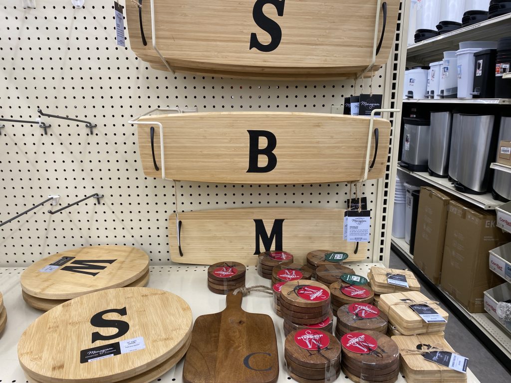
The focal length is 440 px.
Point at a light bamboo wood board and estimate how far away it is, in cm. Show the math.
Pixel: (281, 165)
Endpoints: (140, 146), (387, 148)
Apparent size = sqrt((387 - 140)**2 + (148 - 146)**2) = 247 px
Physical size ~ 60.7 cm
Distance = focal length * physical size / apparent size = 440 * 60.7 / 247 = 108.1 cm
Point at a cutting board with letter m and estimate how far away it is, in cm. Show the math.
Pixel: (259, 235)
Endpoints: (170, 236), (365, 242)
Apparent size = sqrt((365 - 170)**2 + (242 - 236)**2) = 195 px
Physical size ~ 57.3 cm
Distance = focal length * physical size / apparent size = 440 * 57.3 / 195 = 129.3 cm
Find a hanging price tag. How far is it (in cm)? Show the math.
Pixel: (448, 360)
Endpoints: (424, 354), (466, 365)
Apparent size = sqrt((466 - 424)**2 + (365 - 354)**2) = 43 px
Physical size ~ 8.8 cm
Distance = focal length * physical size / apparent size = 440 * 8.8 / 43 = 90.0 cm
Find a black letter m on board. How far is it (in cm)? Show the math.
Pixel: (87, 266)
Endpoints: (60, 269), (116, 260)
Apparent size = sqrt((116 - 60)**2 + (269 - 260)**2) = 57 px
Physical size ~ 15.4 cm
Distance = focal length * physical size / apparent size = 440 * 15.4 / 57 = 118.9 cm
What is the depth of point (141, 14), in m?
1.001
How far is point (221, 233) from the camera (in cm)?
128.1
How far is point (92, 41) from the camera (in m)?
1.180
